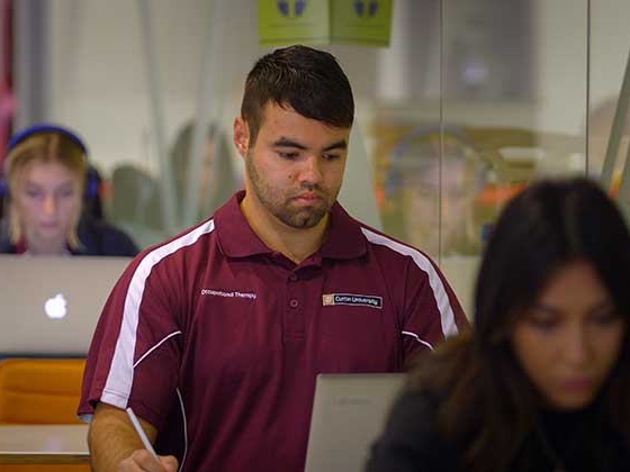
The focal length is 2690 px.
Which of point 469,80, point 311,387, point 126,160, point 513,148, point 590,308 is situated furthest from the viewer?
point 126,160

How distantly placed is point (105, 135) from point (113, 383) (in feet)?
25.1

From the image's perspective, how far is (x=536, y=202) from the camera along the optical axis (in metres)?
2.79

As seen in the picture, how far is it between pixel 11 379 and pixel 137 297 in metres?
1.40

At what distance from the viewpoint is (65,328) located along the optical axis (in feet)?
21.7

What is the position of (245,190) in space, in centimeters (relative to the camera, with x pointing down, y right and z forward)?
(-8, -12, 485)

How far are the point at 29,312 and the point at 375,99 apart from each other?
2.29 metres

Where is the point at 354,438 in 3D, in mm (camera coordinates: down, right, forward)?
(277, 54, 3666)

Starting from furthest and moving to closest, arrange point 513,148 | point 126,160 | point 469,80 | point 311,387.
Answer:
point 126,160, point 469,80, point 513,148, point 311,387

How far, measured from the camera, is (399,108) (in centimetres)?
895

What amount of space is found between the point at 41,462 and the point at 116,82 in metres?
6.67

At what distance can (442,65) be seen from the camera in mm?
6639

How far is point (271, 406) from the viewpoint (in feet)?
14.4

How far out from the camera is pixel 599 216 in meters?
2.78

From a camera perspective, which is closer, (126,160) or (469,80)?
(469,80)

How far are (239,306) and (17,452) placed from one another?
63 centimetres

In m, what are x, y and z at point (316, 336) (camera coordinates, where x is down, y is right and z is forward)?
(0.17, 0.00, 4.50)

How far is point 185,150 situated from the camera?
397 inches

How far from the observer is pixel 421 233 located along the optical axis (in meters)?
6.77

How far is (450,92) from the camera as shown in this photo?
6819mm

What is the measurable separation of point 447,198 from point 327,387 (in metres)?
3.03

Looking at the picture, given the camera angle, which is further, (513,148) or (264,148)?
(513,148)

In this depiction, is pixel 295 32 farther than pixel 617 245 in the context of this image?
Yes
